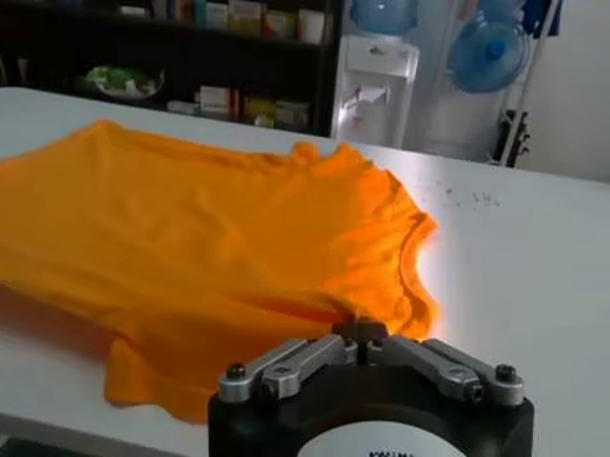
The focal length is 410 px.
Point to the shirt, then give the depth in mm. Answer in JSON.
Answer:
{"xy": [183, 235], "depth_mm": 433}

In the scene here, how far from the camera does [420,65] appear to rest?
1761mm

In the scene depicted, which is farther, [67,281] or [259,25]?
[259,25]

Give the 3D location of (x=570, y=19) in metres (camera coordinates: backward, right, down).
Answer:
(-1.589, 1.081, -0.851)

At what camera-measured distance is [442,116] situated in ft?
6.123

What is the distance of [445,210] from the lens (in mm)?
534

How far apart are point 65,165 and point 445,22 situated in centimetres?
156.0

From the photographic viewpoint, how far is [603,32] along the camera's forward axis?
1.585 m

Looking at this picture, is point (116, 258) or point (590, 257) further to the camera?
point (590, 257)

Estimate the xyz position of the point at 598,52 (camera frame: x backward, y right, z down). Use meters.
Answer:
(-1.619, 1.222, -0.733)

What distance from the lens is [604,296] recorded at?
0.396m

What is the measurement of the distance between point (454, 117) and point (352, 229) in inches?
63.56

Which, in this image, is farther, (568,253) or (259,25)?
(259,25)

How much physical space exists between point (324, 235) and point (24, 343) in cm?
27.7

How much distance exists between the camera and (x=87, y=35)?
2066 mm

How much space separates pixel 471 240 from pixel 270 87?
1.688m

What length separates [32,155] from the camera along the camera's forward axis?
0.571 m

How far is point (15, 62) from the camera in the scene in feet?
6.083
